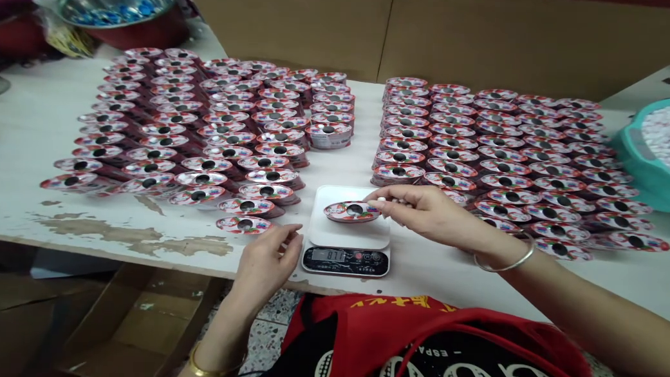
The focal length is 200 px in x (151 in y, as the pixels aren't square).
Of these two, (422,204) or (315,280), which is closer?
(422,204)

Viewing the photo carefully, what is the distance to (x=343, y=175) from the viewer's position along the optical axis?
0.423m

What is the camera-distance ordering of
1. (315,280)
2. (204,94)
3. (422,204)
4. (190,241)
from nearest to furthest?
(422,204), (315,280), (190,241), (204,94)

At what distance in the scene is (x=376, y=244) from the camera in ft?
1.082

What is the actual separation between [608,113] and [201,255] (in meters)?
0.890

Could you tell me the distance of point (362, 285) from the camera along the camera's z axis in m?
0.333

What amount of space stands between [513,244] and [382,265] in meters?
0.208

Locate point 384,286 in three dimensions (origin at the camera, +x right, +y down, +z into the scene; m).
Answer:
(0.086, 0.223, 0.332)

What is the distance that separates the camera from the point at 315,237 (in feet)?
1.119

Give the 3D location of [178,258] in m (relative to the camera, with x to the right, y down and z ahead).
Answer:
(-0.278, 0.166, 0.376)

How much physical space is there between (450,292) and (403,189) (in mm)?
296

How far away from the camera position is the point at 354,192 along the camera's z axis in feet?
1.239

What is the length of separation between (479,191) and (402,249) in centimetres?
20.5

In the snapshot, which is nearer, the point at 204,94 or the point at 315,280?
the point at 315,280

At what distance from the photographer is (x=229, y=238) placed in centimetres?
38.4

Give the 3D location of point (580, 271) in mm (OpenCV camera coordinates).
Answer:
(440, 196, 323)

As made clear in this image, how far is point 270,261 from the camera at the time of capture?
0.808 feet

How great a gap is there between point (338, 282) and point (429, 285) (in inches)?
6.27

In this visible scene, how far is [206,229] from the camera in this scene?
0.392 meters

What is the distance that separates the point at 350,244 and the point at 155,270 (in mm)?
1165

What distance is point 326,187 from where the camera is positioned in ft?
1.248

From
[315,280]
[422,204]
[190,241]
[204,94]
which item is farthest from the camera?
[204,94]
